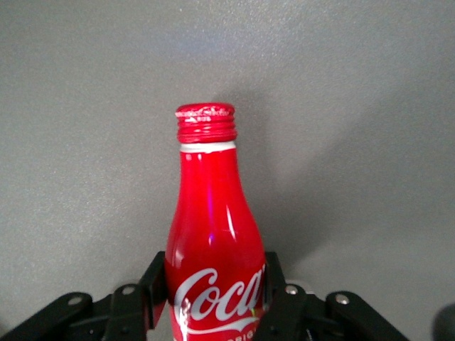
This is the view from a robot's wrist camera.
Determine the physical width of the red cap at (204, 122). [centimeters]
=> 1.6
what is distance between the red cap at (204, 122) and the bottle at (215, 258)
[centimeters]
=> 5.6
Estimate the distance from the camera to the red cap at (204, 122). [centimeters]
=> 11.2
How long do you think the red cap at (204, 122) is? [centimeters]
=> 2.3
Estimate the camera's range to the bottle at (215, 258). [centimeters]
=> 11.1
